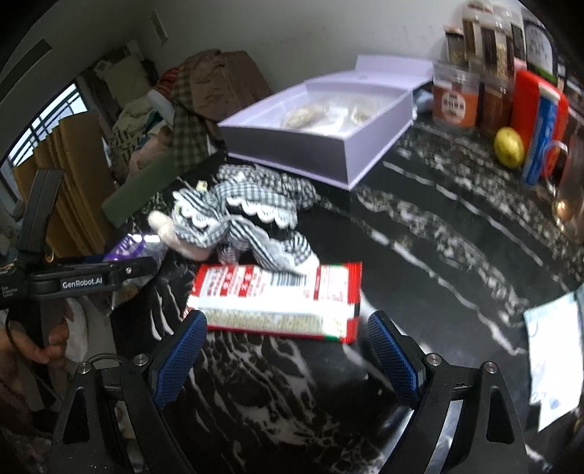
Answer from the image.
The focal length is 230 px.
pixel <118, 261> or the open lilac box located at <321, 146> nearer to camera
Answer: Pixel <118, 261>.
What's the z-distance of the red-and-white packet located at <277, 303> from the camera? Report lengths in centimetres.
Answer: 15.1 centimetres.
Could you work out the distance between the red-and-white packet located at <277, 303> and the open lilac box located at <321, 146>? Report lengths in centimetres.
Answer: 15.2 centimetres.
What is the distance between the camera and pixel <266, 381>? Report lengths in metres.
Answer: 0.129 metres.
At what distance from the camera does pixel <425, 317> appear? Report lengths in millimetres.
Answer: 127 millimetres.
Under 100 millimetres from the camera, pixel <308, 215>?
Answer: Nope.
